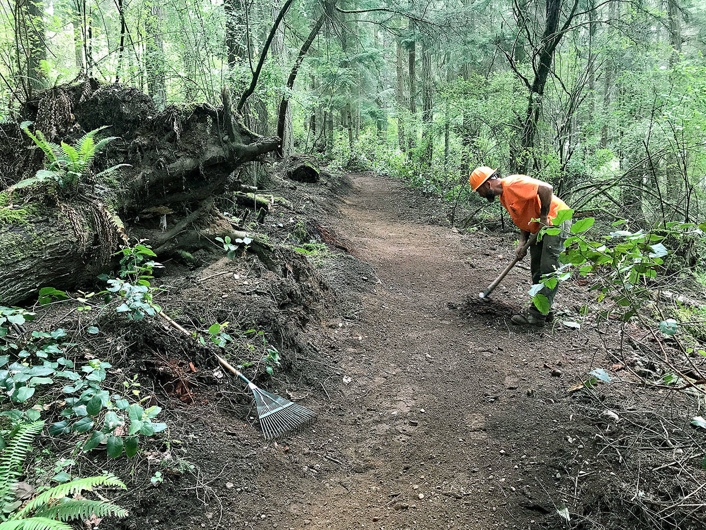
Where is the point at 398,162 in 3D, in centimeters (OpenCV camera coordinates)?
(231, -521, 2034)

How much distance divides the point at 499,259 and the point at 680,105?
13.8 feet

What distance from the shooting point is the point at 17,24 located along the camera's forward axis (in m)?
4.50

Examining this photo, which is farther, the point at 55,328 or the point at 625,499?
the point at 55,328

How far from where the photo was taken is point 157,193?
4586mm

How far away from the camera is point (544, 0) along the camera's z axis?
12.4 metres

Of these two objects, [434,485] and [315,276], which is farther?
[315,276]

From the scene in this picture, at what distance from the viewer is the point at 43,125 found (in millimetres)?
4094

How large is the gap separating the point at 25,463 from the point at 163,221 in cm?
291

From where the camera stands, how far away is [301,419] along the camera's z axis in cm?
371

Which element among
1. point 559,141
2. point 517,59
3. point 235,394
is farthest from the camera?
point 517,59

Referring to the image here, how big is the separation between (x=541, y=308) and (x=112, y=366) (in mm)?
3185

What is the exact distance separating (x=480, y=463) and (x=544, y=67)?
9.27m

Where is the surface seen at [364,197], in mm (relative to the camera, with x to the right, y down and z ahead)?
(464, -2620, 15688)

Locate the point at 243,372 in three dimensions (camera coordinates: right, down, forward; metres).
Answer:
(-1.03, 1.01, 3.77)

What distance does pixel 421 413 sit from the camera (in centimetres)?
399

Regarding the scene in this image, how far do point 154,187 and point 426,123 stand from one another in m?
13.4

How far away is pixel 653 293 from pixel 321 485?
9.21 feet

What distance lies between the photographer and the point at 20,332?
2824 mm

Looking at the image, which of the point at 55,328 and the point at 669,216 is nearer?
the point at 55,328

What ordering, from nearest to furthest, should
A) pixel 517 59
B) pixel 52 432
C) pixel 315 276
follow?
pixel 52 432 < pixel 315 276 < pixel 517 59

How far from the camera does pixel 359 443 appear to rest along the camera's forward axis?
12.1 feet

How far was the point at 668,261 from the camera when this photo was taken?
7.27m
